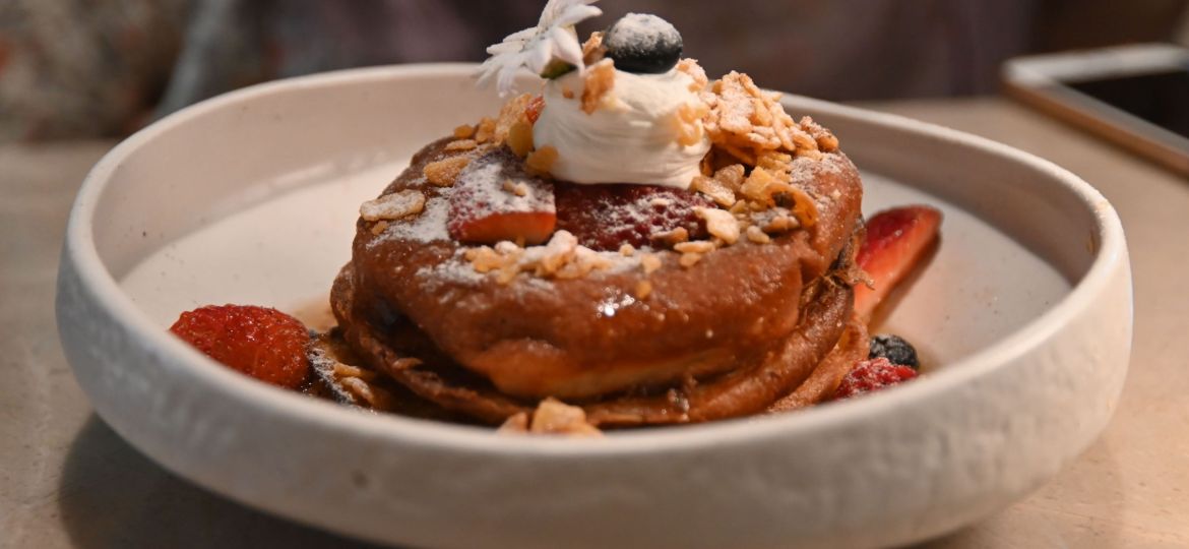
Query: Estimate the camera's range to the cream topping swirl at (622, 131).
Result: 31.5 cm
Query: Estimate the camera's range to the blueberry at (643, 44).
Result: 31.5 cm
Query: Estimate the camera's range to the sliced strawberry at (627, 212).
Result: 31.5 cm
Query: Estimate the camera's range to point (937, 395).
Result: 25.5 cm
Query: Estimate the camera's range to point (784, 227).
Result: 31.3 cm
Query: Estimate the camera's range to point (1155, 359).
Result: 38.5 cm
